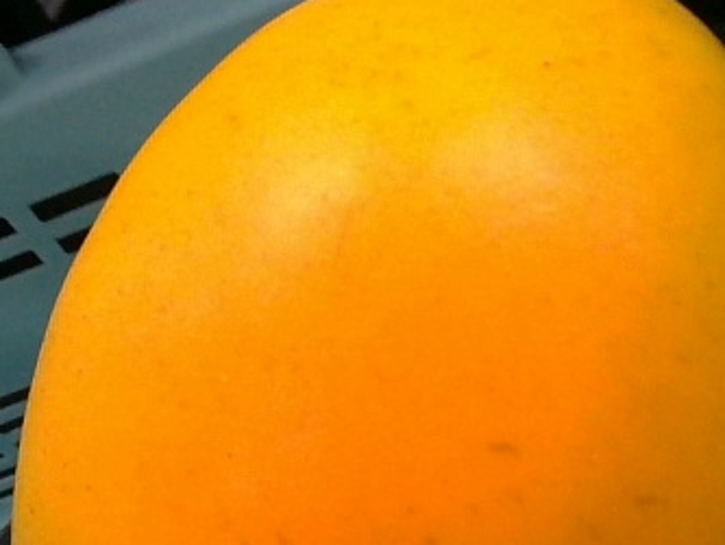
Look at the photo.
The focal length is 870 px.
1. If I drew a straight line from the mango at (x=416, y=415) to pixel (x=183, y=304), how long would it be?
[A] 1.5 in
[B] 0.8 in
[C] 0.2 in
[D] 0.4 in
B
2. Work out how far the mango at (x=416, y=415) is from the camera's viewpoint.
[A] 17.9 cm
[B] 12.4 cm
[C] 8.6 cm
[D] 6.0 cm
D
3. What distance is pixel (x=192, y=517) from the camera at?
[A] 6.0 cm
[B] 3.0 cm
A
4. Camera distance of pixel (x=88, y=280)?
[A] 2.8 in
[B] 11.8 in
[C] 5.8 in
A
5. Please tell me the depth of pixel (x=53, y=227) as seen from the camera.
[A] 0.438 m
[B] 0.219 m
B
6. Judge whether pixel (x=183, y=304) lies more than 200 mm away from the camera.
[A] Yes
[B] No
B
